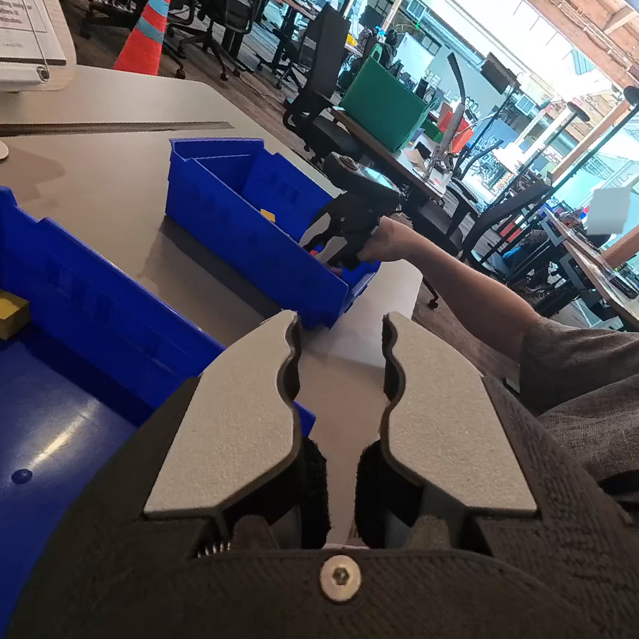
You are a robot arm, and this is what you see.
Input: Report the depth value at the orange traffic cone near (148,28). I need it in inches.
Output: 73.4in
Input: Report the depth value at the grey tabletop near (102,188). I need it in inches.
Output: 19.0in
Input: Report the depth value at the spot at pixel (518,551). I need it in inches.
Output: 2.0in
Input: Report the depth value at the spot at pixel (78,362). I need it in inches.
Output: 12.2in
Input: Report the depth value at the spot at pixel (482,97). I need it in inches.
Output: 170.1in
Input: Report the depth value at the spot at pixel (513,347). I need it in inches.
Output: 19.9in
